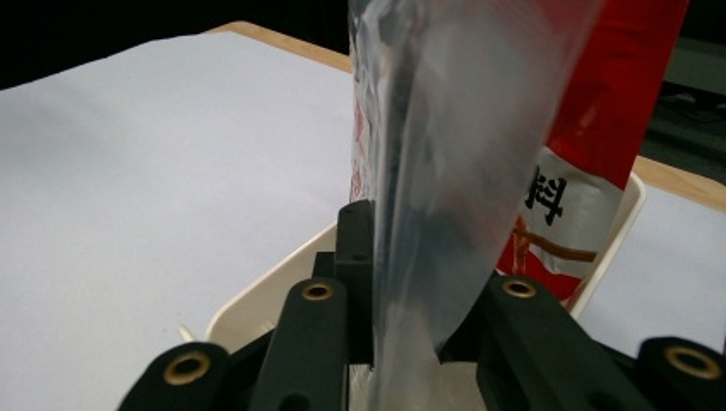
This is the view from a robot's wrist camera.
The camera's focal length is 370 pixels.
### What's the camera's distance to the red packet seen at column 617, row 95? No need to be exact.
About 130 mm from the camera.

### How far from the camera would you say the tray seen at column 273, row 290 is? No need to be exact.
Looks like 226 mm.

### Compared with the spot at pixel column 192, row 230, is the spot at pixel column 649, row 137 farther from the camera?
Yes.

